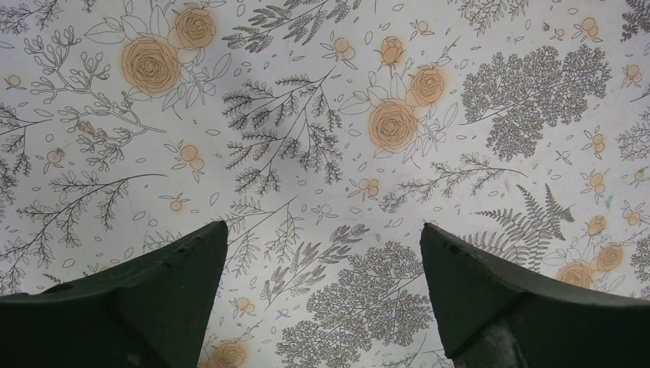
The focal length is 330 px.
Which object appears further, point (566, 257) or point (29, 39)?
point (566, 257)

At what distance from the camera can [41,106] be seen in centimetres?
22.7

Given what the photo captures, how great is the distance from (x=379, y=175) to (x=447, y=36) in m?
0.119

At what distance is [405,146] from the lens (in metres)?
0.265

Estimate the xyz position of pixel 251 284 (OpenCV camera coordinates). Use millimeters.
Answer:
(-63, 81, 274)

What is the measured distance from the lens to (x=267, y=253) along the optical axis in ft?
0.885

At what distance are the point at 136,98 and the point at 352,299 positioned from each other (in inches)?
9.19

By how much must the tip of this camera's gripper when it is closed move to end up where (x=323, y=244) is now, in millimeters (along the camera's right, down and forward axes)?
(0, 29, 125)

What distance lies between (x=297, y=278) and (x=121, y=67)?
20.6 centimetres

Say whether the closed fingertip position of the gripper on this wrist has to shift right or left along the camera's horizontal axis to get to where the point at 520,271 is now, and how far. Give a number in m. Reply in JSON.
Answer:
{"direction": "right", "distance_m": 0.055}

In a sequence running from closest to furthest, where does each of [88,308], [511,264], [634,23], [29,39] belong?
[88,308] < [511,264] < [29,39] < [634,23]

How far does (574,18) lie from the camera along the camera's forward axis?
260 millimetres

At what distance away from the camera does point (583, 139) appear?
28.3 cm

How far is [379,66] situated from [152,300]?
22.1 cm

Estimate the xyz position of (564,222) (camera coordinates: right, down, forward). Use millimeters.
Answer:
(218, 32, 299)

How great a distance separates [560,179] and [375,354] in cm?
23.0

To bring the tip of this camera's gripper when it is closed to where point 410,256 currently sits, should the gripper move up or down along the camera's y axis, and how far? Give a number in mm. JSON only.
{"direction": "down", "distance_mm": 41}

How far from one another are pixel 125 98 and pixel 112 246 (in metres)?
0.113

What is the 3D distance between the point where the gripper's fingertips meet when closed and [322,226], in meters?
0.122

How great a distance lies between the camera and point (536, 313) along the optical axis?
6.5 cm

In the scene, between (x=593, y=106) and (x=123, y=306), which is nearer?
(x=123, y=306)

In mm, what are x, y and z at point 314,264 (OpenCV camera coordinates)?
(-10, 65, 277)

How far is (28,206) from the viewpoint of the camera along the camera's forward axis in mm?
239

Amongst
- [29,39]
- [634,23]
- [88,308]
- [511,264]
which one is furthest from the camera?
[634,23]

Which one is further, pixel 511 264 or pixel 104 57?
pixel 104 57

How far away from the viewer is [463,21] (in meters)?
0.250

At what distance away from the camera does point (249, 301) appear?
0.909 ft
